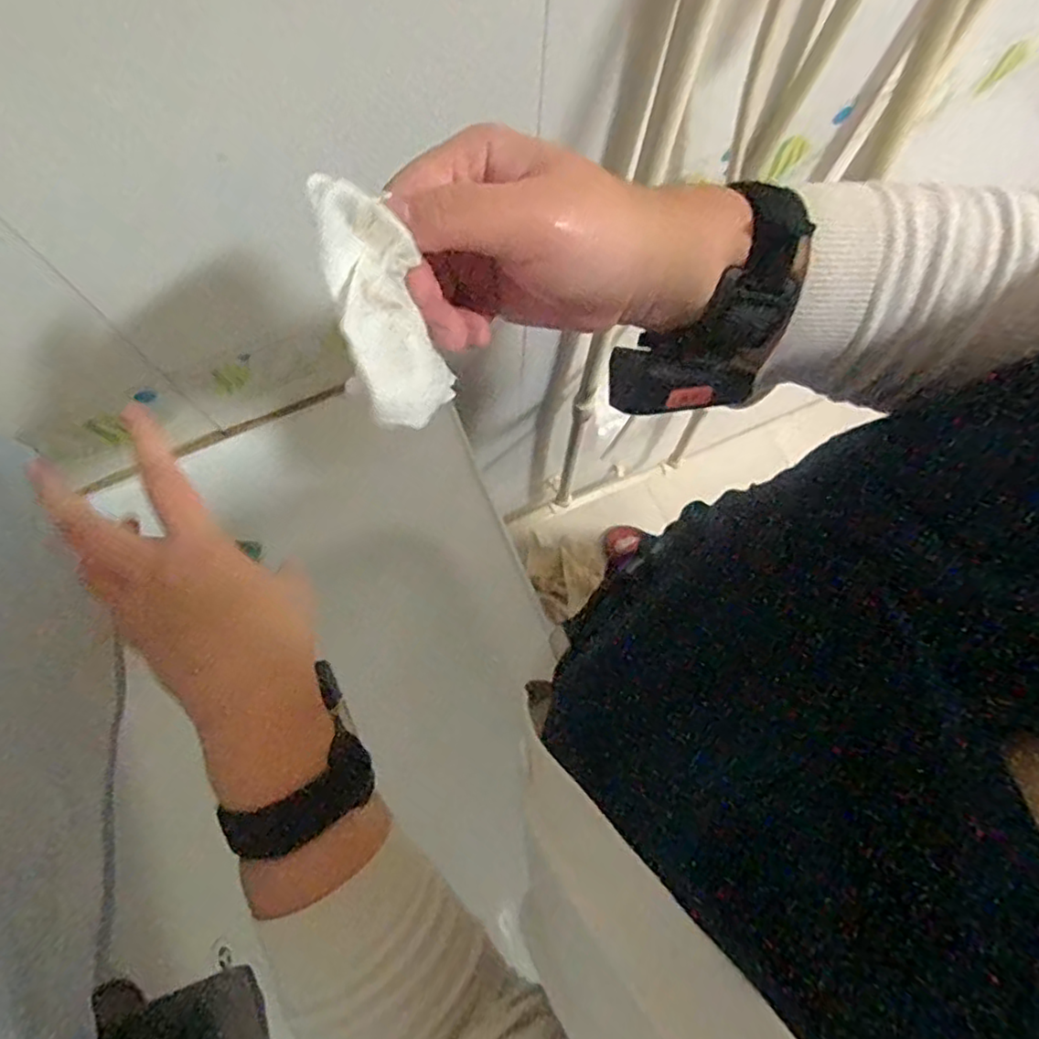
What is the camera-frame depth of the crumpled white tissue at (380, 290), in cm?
22.6
